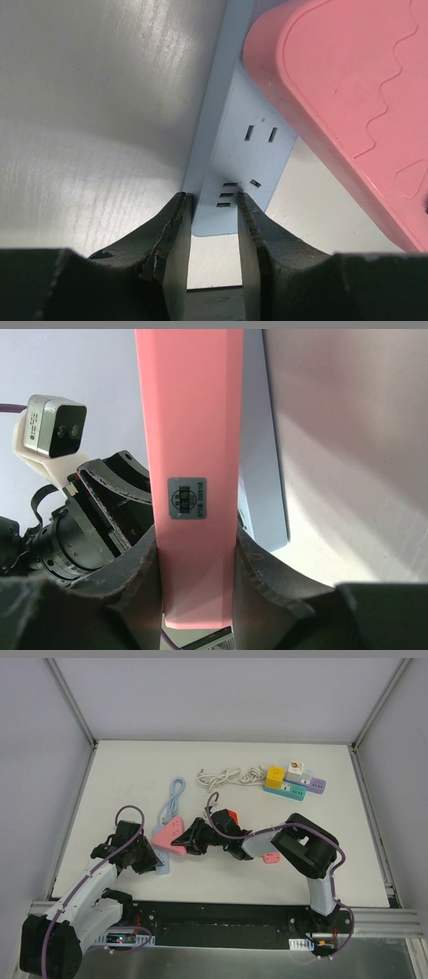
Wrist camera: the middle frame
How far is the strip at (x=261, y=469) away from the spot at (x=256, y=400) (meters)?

About 0.046 m apart.

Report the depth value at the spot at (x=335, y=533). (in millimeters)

152 mm.

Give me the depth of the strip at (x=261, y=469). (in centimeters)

Around 19.6 cm.

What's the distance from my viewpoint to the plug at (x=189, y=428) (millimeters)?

I'd estimate 92 mm.

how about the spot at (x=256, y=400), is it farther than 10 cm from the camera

Yes.

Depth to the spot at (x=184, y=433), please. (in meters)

It's roughly 0.092 m from the lens.

